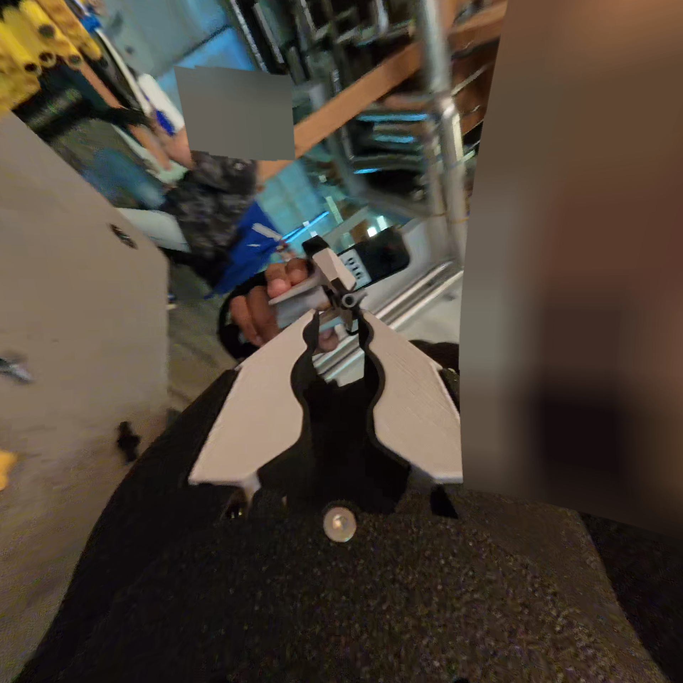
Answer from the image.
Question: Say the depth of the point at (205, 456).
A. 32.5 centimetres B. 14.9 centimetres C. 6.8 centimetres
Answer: C

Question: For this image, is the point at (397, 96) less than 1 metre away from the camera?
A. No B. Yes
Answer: A

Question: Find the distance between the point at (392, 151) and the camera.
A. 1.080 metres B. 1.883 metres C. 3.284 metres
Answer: C

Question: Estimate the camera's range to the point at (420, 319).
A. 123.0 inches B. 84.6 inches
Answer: A

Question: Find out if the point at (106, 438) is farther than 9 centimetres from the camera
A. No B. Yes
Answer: B

